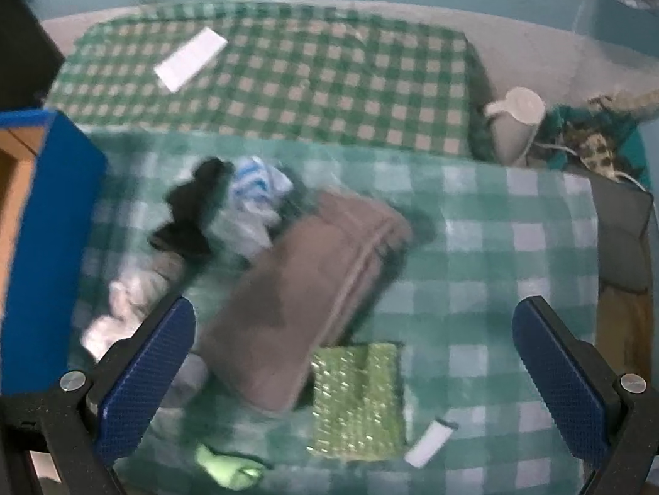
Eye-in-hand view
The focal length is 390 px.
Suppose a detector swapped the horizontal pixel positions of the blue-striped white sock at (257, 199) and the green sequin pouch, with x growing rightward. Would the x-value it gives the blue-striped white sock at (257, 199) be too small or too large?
too large
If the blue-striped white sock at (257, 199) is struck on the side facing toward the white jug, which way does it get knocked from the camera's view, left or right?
left
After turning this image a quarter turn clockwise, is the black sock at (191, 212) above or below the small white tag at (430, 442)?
above
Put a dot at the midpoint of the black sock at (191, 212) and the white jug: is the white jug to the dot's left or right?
right
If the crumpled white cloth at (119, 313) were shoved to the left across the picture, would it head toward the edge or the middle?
the edge
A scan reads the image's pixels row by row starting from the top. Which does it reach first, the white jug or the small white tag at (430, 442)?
the white jug
